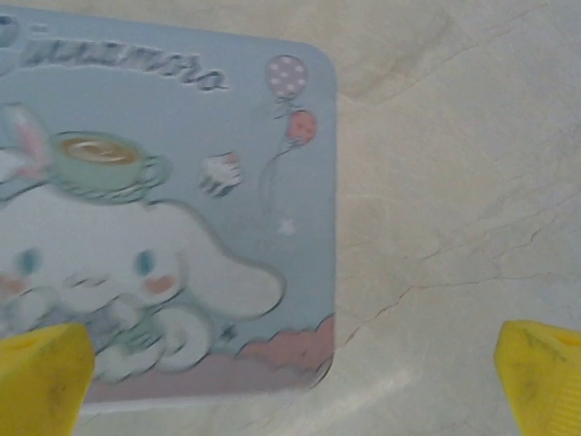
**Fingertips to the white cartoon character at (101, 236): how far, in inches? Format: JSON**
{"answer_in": 3.0}

